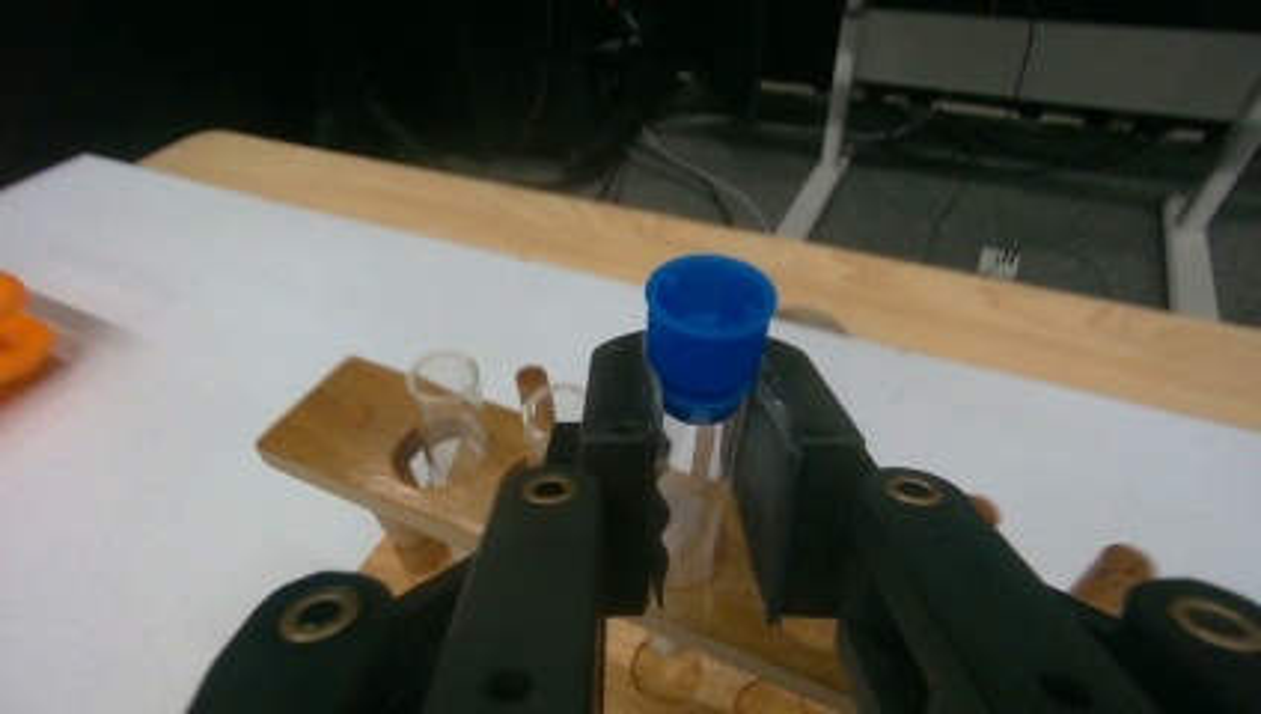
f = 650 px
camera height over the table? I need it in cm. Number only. 20.5
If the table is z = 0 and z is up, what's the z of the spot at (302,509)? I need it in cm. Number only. 0.0
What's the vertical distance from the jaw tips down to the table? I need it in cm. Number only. 12.3
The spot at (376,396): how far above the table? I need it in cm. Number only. 8.6
